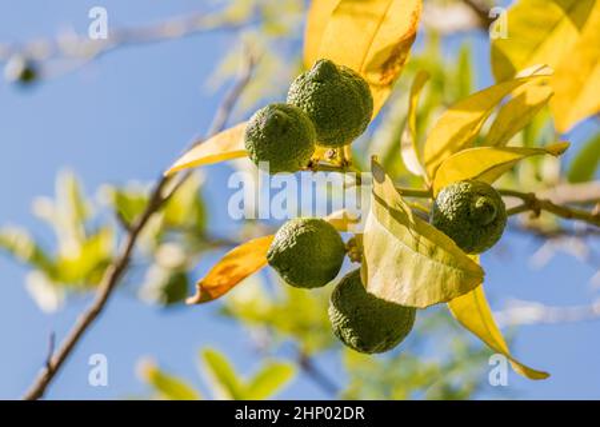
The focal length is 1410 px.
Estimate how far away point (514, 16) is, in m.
0.809
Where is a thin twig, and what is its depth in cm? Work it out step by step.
Location: (120, 264)
Opposite edges: (32, 398), (248, 67)
Apparent size = sqrt((248 - 32)^2 + (398 - 67)^2) = 395 px
Actual size ≈ 23.4 cm
Depth = focal length * actual size / apparent size = 1410 * 23.4 / 395 = 83.5 cm
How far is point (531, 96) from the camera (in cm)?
76.0
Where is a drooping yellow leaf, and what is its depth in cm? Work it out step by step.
Location: (411, 254)
Opposite edges: (372, 162), (450, 299)
Apparent size = sqrt((450 - 372)^2 + (299 - 162)^2) = 158 px
Actual size ≈ 6.9 cm
Depth = focal length * actual size / apparent size = 1410 * 6.9 / 158 = 61.6 cm
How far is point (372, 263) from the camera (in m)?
0.630
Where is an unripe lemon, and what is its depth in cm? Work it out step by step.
Location: (334, 102)
Opposite edges: (310, 70), (359, 135)
Apparent size = sqrt((359 - 310)^2 + (135 - 70)^2) = 81 px
Actual size ≈ 4.0 cm
Depth = focal length * actual size / apparent size = 1410 * 4.0 / 81 = 69.6 cm
